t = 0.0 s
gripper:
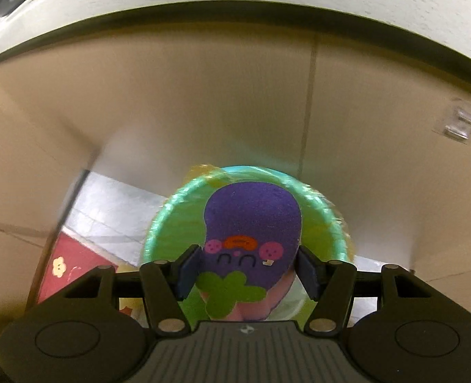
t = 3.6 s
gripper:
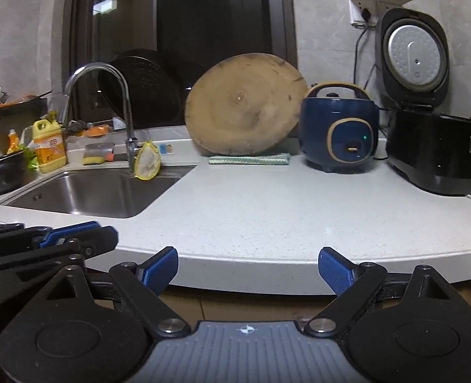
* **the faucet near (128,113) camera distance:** 30.1 inches
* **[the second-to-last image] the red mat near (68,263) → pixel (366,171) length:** 43.1 inches
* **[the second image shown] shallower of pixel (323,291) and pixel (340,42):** pixel (323,291)
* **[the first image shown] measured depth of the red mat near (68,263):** 34.7 inches
